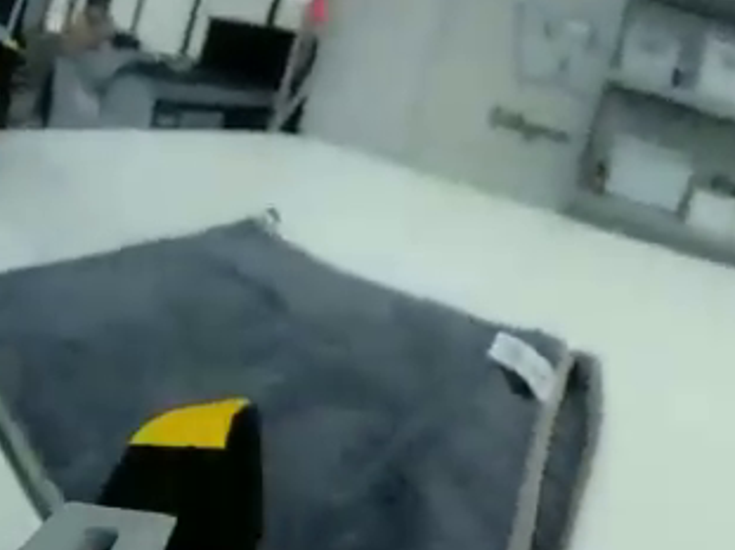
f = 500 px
Operator: What depth would a depth sensor at the camera report for point (537, 501) (millimeters)? Answer in JSON.
Robot: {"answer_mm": 215}
Operator: What depth would a depth sensor at the camera report for point (168, 86) (millimeters)? Answer in JSON.
Robot: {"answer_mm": 2221}
Operator: What depth would a depth sensor at the camera report for point (315, 126) (millimeters)? Answer in JSON.
Robot: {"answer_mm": 2987}
Operator: What depth would a depth sensor at the camera report for point (433, 383) (millimeters)? Answer in JSON.
Robot: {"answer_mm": 310}
